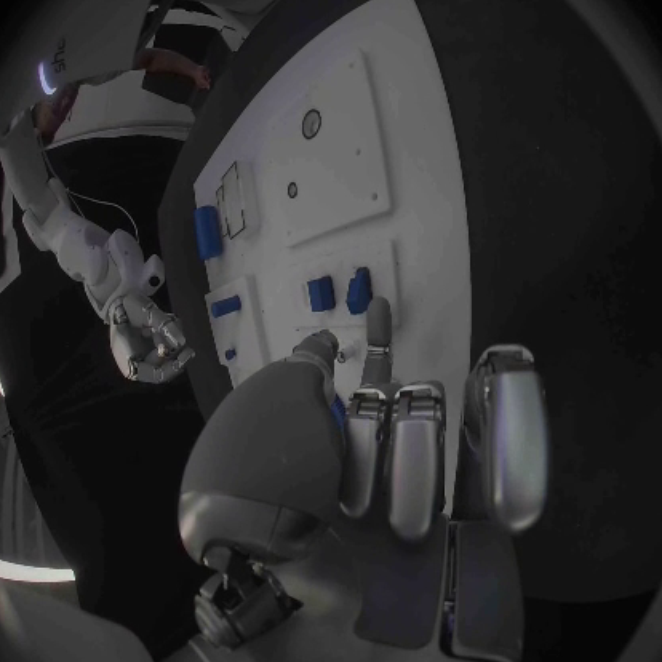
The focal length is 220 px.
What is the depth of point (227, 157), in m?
0.226
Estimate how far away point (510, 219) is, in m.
0.098
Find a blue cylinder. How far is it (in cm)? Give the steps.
Pixel: (207, 218)
Endpoints: (205, 206), (211, 257)
Size in the image = √((211 - 205)² + (257 - 206)²) = 51 px
Real size ≈ 6.3 cm
Depth = focal length · real size / size in the image = 220 · 6.3 / 51 = 27.2 cm
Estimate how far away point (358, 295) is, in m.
0.150
